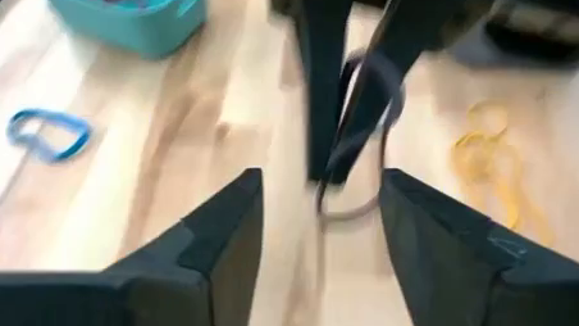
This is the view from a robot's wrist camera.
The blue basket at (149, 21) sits 34 cm from the camera.
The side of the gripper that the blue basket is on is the left.
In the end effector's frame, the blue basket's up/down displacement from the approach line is 1 cm up.
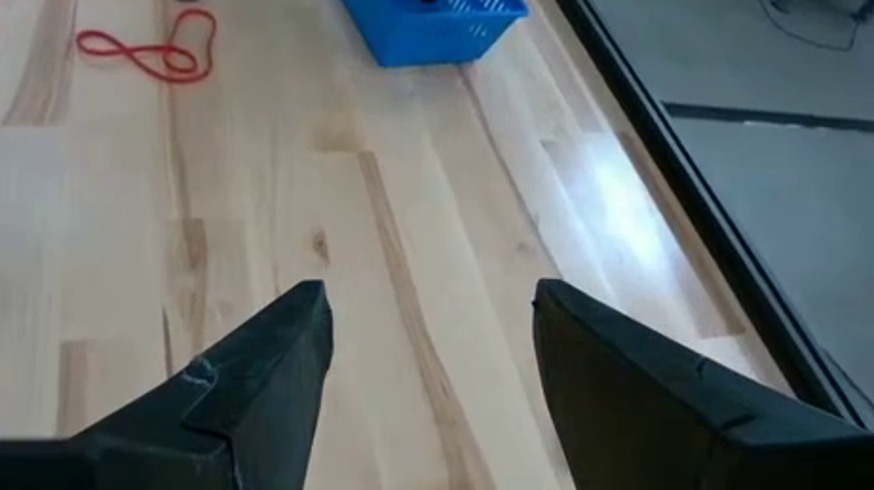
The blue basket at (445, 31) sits 43 cm from the camera.
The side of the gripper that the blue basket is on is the right.
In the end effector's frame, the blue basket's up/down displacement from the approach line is 2 cm up.
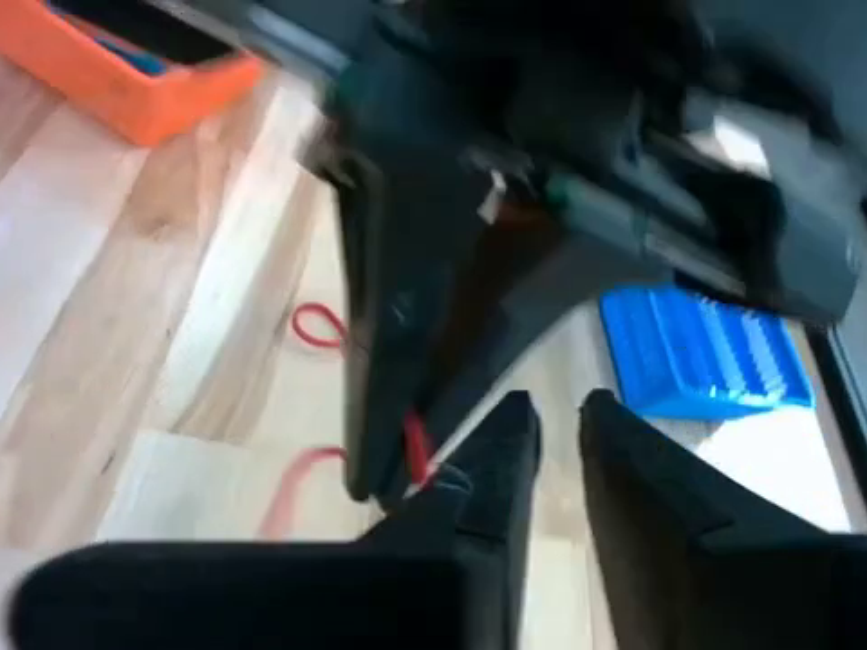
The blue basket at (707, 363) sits 41 cm from the camera.
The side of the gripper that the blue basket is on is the right.
